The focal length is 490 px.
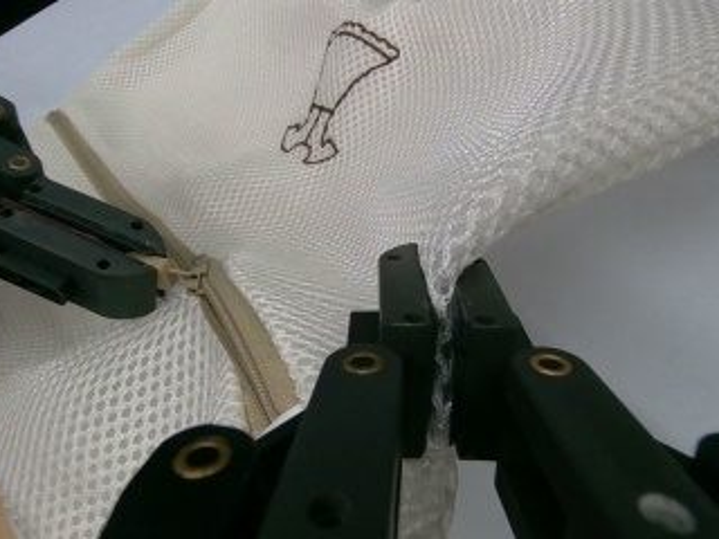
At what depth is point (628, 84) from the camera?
0.358 feet

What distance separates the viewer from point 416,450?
0.083m

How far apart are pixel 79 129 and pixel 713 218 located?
1.108 feet

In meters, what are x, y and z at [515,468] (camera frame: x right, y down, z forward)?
(0.023, 0.029, 0.069)

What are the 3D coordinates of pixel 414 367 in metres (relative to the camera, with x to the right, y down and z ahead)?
(0.009, 0.016, 0.081)

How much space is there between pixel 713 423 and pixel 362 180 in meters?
0.160

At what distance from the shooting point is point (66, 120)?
310 mm

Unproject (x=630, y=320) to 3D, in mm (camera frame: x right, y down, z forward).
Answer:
(98, 18, 171)

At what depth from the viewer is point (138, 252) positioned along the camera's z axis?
0.152 m

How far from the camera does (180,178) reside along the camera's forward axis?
0.258 m

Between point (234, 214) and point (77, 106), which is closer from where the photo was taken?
point (234, 214)

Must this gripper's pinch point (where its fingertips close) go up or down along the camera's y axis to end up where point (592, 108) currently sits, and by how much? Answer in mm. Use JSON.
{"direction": "up", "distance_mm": 44}

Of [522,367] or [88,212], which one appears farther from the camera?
[88,212]

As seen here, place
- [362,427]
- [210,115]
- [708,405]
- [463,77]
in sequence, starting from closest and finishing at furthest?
[362,427] → [708,405] → [463,77] → [210,115]

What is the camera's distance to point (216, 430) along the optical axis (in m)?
0.061

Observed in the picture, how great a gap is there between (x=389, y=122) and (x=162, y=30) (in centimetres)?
18.5

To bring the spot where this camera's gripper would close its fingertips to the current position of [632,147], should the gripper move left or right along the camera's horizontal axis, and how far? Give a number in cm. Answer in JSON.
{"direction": "right", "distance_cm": 4.2}

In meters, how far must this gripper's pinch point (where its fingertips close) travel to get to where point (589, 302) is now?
0.097

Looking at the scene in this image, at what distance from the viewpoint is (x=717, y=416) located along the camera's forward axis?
14.8 centimetres

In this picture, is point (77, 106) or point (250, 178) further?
point (77, 106)

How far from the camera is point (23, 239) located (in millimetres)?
139

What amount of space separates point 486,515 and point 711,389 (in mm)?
84

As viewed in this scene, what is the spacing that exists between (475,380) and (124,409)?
9.7 centimetres

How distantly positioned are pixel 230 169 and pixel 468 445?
8.25 inches

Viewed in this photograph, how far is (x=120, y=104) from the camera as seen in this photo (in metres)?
0.308

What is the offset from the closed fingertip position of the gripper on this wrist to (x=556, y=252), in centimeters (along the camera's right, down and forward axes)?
(6.4, -1.5, 7.9)

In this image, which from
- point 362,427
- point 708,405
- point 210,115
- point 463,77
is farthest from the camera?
point 210,115
